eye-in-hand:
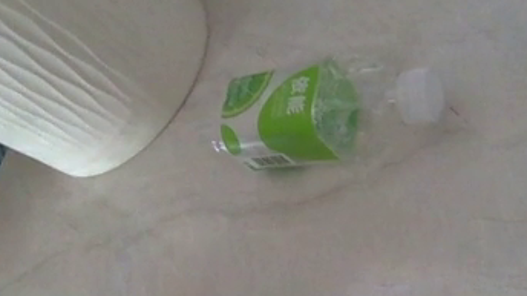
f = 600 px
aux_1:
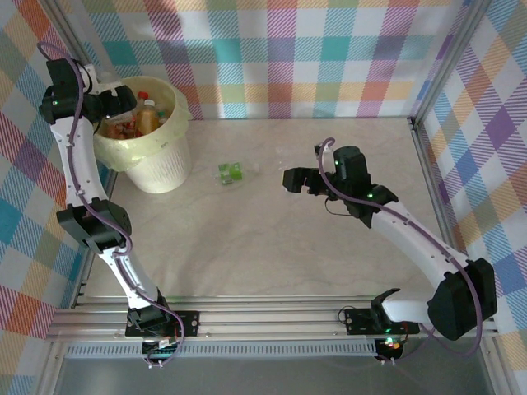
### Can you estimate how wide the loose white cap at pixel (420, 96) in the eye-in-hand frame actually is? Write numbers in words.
Three centimetres

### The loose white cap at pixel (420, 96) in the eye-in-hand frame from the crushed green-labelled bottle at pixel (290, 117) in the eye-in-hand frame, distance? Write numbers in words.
Eight centimetres

